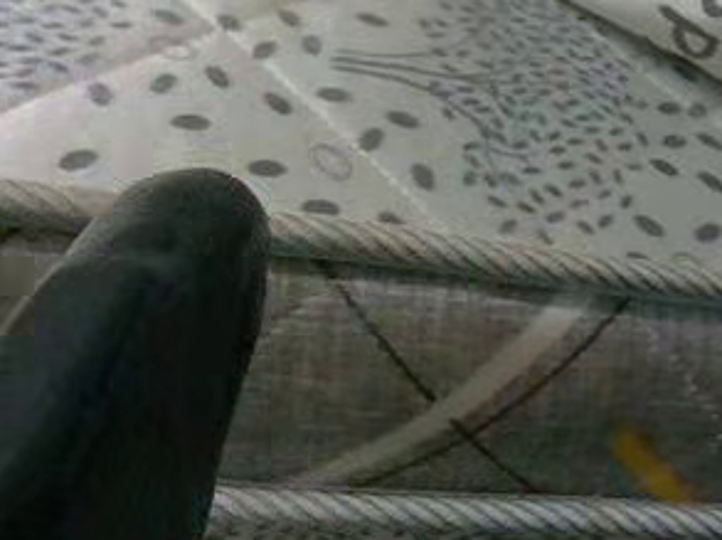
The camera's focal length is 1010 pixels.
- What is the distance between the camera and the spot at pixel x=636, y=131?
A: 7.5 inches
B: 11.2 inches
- B
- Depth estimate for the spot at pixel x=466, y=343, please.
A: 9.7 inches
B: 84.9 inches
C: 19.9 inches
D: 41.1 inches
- A
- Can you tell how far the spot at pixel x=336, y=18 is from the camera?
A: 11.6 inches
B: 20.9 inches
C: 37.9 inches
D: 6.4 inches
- A
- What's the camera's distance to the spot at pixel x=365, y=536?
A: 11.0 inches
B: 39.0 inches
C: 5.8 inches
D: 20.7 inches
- A
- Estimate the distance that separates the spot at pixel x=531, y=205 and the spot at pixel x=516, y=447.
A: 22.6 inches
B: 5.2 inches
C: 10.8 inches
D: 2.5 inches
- D
